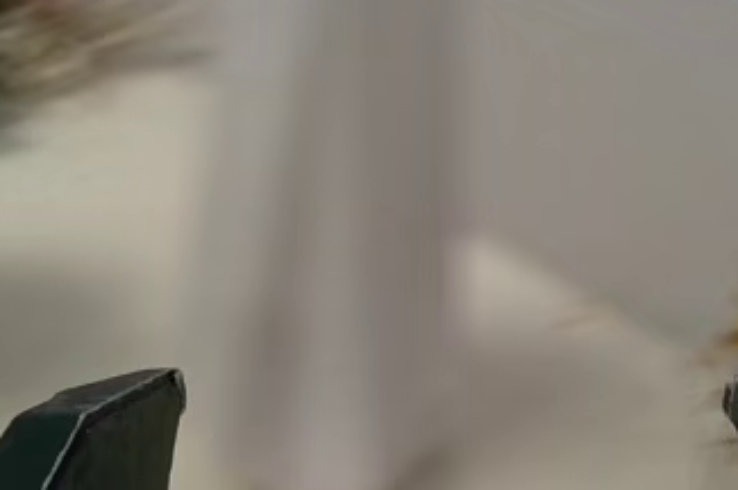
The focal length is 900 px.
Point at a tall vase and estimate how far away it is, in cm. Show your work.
Location: (344, 175)
Edge pixels: (209, 176), (452, 189)
Apparent size = sqrt((452 - 209)^2 + (189 - 176)^2) = 243 px
True size: about 5.5 cm
Depth = focal length * true size / apparent size = 900 * 5.5 / 243 = 20.4 cm
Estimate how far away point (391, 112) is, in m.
0.184
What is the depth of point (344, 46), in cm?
17.8
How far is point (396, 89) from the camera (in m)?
0.181
